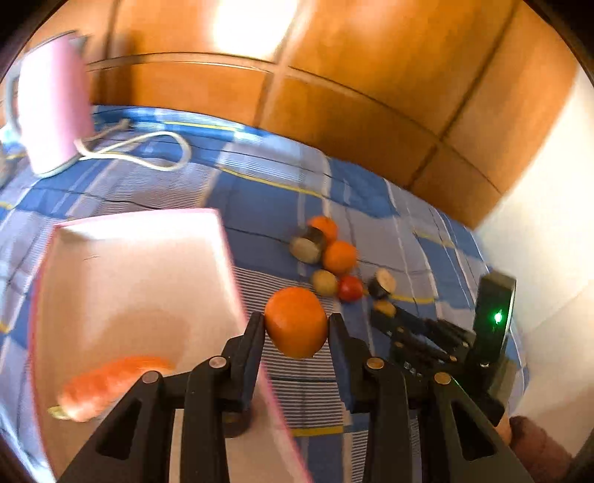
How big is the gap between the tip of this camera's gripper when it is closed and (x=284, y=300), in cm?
1.7

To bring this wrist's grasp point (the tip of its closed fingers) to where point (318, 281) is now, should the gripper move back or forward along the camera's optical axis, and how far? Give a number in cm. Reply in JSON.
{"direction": "forward", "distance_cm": 10.5}

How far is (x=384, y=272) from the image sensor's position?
0.268 meters

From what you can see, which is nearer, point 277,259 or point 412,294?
point 277,259

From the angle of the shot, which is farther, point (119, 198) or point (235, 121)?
point (235, 121)

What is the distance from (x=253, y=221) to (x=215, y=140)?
8.11 inches

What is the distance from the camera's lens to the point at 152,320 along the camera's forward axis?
6.27 inches

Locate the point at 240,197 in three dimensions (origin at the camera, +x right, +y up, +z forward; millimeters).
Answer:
(-73, 81, 292)

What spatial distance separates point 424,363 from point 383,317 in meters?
0.078

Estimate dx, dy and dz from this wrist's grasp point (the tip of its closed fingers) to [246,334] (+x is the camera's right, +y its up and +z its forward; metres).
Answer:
(-0.022, 0.001, -0.033)

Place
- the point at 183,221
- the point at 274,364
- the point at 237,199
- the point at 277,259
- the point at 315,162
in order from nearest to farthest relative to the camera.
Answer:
the point at 274,364 → the point at 183,221 → the point at 277,259 → the point at 237,199 → the point at 315,162

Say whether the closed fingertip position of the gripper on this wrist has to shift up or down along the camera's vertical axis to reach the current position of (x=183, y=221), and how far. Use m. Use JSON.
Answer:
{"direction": "up", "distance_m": 0.072}

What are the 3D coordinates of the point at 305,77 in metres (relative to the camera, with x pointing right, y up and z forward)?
(0.019, 0.335, 0.323)

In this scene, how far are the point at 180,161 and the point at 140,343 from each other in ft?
0.855

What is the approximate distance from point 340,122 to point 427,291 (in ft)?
1.167

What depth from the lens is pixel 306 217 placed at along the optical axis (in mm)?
313

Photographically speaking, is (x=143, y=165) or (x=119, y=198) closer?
(x=119, y=198)

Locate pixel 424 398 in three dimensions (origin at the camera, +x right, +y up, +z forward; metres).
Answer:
(0.047, -0.051, 0.061)

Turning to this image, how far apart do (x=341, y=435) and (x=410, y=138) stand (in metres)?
0.542

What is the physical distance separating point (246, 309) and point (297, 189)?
21.2cm

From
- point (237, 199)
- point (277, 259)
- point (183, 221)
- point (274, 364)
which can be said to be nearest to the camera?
point (274, 364)

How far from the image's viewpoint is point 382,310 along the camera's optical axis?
0.241 metres

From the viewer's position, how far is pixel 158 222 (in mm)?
200

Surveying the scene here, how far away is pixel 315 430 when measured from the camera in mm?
149

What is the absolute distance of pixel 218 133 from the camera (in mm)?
381

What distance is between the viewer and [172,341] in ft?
0.515

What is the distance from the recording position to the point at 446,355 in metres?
0.157
